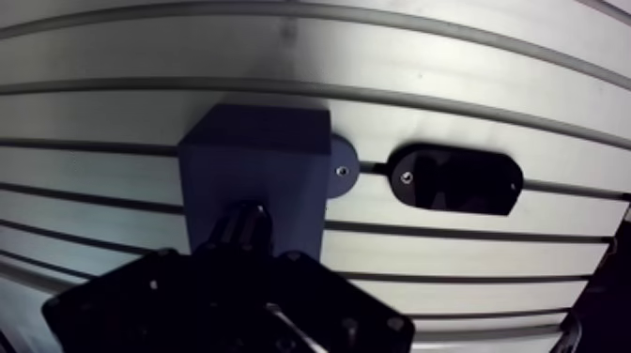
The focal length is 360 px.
- How far away does the small black disc located at <340, 174> sit from the point where this was shot in m? No need to be exact. Leave out the unit.
= 0.24
- How far away does the spot at pixel <162, 31> sit from the point where this was shot in m? No need to be exact. Leave out the unit.
= 0.20
- How far away does the spot at pixel <205, 165> sit from the point where this was shot in m? No need to be exact. Leave out the unit.
= 0.17
- How far away does the spot at pixel <10, 112> sit from the point where this was shot in m? No need to be exact. Leave out the unit.
= 0.23
- How far away does the spot at pixel <425, 60> sit from the point where this was shot in m? No need to be exact. Leave out the unit.
= 0.20
